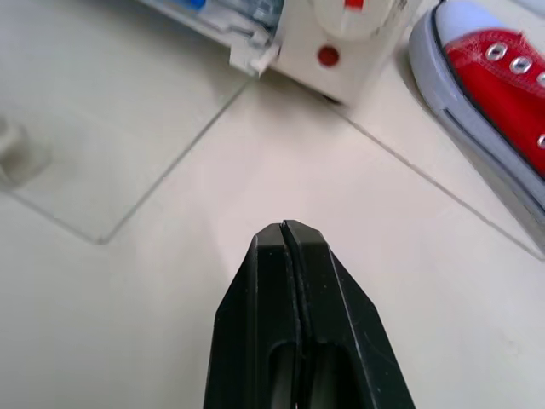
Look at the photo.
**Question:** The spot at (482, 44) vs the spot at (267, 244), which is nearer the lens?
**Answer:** That would be the spot at (267, 244).

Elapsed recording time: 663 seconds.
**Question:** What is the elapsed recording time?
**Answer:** The elapsed recording time is 663 seconds.

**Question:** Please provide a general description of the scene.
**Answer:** The photo shows a pale floor with dark seams running across it, and a black gripper extends up from the bottom edge. A white object with red markings stands at the top, with part of a red and white shoe to its right. A small, blurry whitish item is partly visible at the left edge.

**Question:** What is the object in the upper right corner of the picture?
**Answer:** A red and white shoe

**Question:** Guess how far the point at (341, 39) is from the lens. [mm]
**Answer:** About 165 mm.

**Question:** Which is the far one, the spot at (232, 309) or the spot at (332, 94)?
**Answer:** The spot at (332, 94).

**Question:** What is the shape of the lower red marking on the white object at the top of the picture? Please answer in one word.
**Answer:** Round

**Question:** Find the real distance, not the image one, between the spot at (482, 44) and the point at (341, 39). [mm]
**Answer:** Around 131 mm, point to point.

